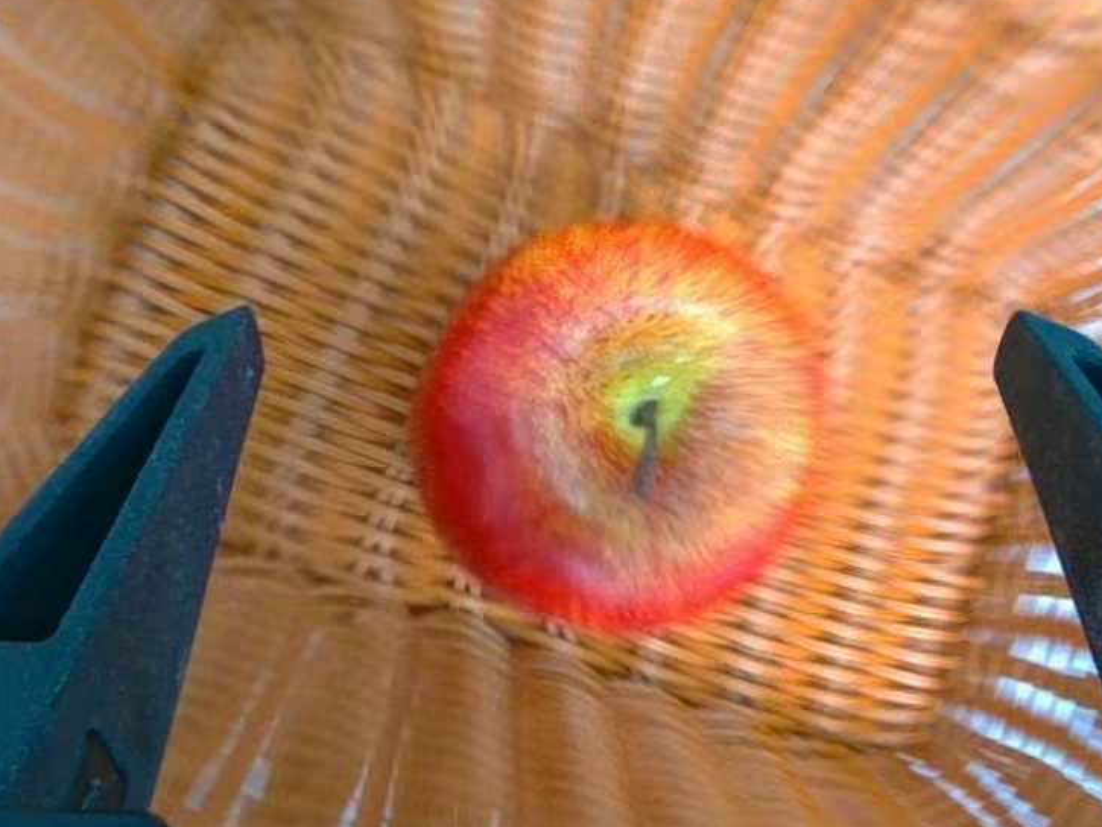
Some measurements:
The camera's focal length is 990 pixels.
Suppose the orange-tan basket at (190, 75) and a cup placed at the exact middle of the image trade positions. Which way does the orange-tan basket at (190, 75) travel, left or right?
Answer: right
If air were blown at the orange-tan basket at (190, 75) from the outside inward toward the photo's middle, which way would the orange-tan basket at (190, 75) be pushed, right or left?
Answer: right
